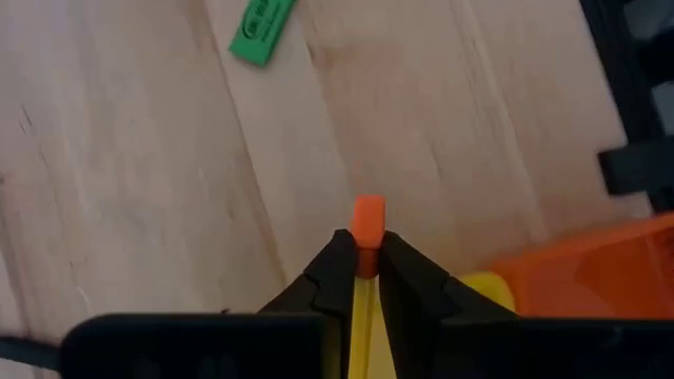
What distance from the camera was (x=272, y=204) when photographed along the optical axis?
183mm

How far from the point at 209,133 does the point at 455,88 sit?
0.452 ft

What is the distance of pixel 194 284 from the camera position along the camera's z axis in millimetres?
180

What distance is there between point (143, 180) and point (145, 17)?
9.1 centimetres

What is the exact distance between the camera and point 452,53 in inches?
7.48

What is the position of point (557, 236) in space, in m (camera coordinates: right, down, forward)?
(0.120, 0.024, 0.186)

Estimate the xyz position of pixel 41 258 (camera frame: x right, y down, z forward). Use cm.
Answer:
(-15.8, 3.5, 17.9)

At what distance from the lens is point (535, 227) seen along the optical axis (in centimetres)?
18.6

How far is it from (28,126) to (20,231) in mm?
56

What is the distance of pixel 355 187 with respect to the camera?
0.606 feet

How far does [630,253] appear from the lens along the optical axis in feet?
0.60

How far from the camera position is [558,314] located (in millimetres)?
181

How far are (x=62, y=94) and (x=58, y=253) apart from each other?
0.282 feet

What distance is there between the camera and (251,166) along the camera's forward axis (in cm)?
18.4
